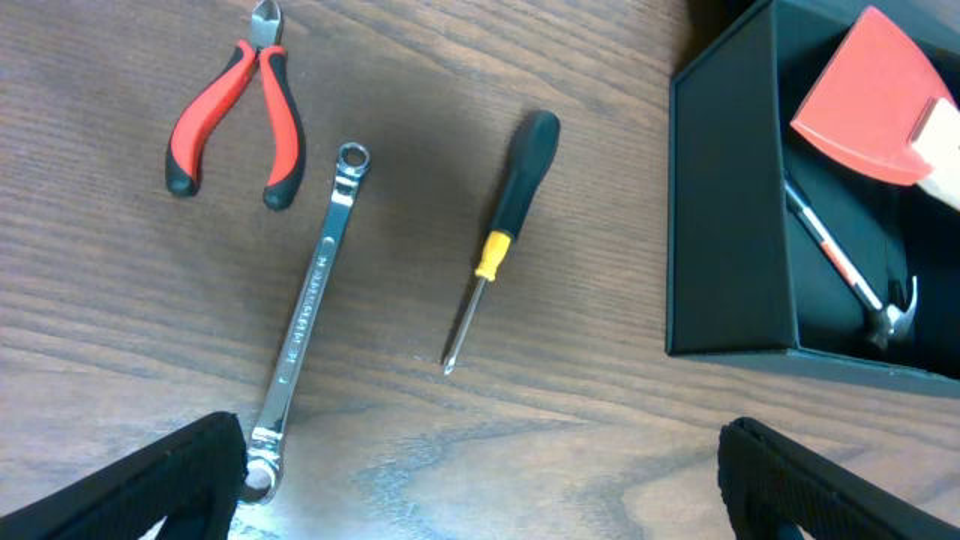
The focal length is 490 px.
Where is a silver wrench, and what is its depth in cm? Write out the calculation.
Pixel: (264, 449)
Edge pixels: (253, 503), (353, 142)
Apparent size = sqrt((353 - 253)**2 + (503 - 142)**2) = 375 px
Real size ~ 16.8 cm
Distance = focal length * real size / apparent size = 490 * 16.8 / 375 = 22.0 cm
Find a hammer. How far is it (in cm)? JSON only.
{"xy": [888, 320], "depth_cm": 30.8}
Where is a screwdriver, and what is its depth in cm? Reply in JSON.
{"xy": [534, 141], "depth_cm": 25.7}
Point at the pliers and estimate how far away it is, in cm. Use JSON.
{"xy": [207, 110], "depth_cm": 22.0}
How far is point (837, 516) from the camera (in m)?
0.065
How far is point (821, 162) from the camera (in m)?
0.336
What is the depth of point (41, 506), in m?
0.059
